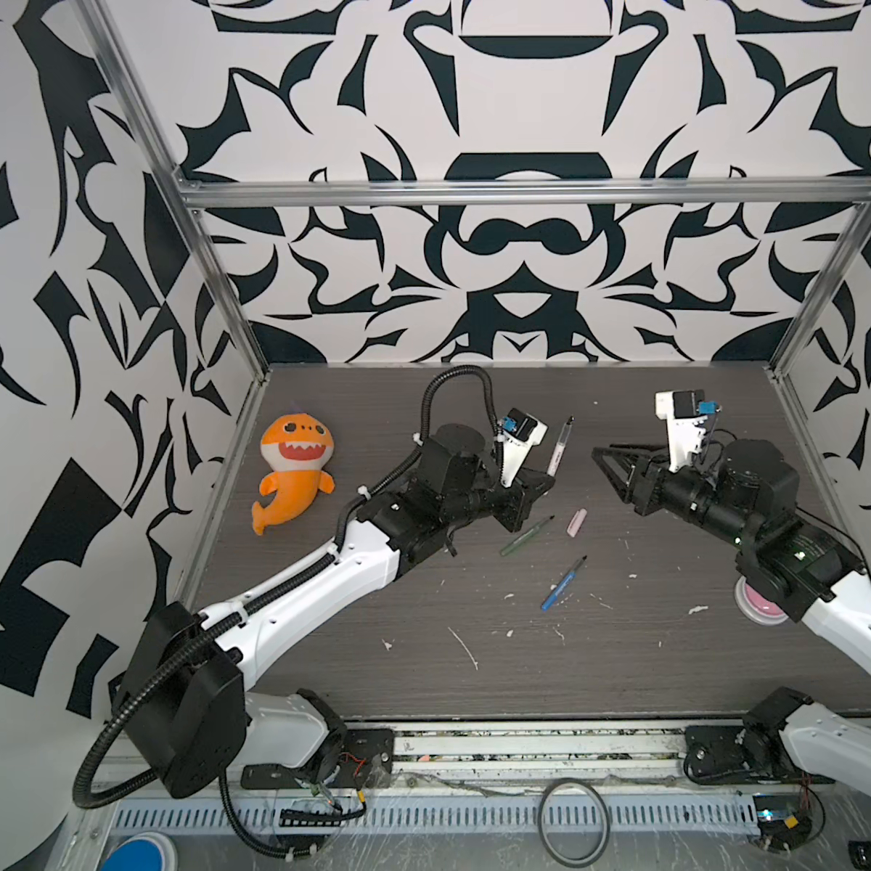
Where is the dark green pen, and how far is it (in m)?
(514, 544), 0.958 m
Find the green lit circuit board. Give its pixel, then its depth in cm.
(776, 815), 71.7 cm
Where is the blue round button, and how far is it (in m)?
(138, 851), 0.666 m
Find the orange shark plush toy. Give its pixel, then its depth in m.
(296, 448), 0.985 m
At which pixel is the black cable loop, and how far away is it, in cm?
(608, 823), 69.0 cm
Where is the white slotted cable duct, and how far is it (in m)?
(566, 818), 0.709 m
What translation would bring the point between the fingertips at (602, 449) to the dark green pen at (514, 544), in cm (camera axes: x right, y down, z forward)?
-10.5, 17.7, 25.4
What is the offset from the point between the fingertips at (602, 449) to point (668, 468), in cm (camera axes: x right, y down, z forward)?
5.8, 1.8, -8.4
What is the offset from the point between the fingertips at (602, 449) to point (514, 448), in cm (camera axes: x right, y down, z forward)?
-11.4, -0.2, -1.6
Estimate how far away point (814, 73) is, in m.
0.84
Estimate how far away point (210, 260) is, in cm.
105.2
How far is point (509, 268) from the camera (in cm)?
110.9
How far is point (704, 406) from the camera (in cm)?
60.9
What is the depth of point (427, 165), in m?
0.95
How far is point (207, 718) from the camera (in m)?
0.41
